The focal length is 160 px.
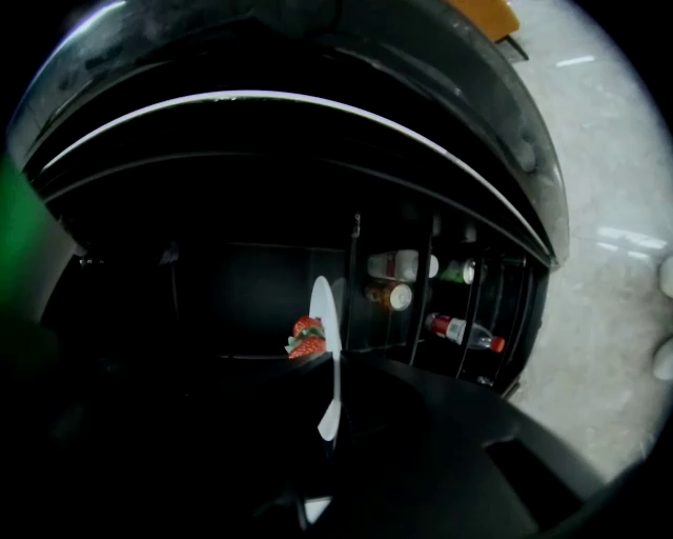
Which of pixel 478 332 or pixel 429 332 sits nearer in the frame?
pixel 478 332

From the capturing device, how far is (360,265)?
37.2 centimetres

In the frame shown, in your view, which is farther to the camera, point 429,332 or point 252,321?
point 429,332

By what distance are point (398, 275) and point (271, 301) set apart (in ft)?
0.874

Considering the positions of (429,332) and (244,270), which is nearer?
(244,270)

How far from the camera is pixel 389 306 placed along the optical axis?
12.11 inches

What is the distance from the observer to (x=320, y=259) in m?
0.346

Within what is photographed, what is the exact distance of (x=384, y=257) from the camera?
0.317 m

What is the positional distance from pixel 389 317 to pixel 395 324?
0.101 feet

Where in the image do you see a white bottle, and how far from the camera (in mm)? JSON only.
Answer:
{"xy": [400, 263], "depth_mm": 268}

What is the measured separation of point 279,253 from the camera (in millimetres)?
325

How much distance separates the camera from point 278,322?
0.336 m

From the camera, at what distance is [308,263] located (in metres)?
0.341

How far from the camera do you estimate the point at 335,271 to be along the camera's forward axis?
1.164 ft

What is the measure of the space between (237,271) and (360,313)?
11.73 inches

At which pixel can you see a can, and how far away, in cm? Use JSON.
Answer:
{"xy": [391, 295], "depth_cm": 29.9}

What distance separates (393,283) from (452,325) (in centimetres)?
22.5

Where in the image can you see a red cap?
(497, 344)

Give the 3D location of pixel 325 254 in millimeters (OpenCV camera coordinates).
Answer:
(-27, -34, 348)

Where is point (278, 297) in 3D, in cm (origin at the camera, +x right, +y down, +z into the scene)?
(-13.1, 6.1, 33.3)
